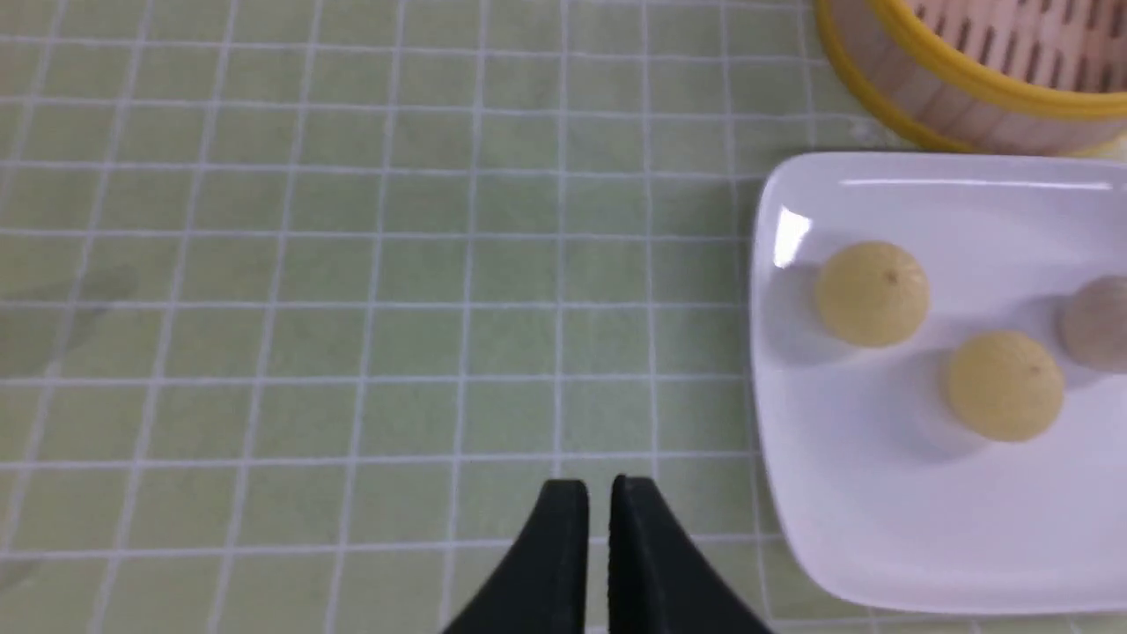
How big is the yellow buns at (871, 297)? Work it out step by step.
Physical size ~ 5.5 cm
Edges: (871, 240), (871, 347)
Apparent size = 347 - 240 = 107 px
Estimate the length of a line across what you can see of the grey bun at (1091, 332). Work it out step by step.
Physical size ~ 4.5 cm
Edges: (1091, 281), (1091, 368)
Apparent size = 368 - 281 = 87 px
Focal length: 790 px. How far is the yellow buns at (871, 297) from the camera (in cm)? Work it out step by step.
Distance = focal length * physical size / apparent size = 790 * 5.5 / 107 = 40.6 cm
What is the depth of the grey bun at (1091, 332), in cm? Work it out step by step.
Distance = focal length * physical size / apparent size = 790 * 4.5 / 87 = 40.9 cm
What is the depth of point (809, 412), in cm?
39.6
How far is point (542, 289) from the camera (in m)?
0.415
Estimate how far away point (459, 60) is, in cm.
46.0
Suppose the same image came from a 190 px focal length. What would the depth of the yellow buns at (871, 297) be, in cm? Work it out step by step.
Distance = focal length * physical size / apparent size = 190 * 5.5 / 107 = 9.8 cm
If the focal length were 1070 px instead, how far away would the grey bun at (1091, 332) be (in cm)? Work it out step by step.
Distance = focal length * physical size / apparent size = 1070 * 4.5 / 87 = 55.3 cm
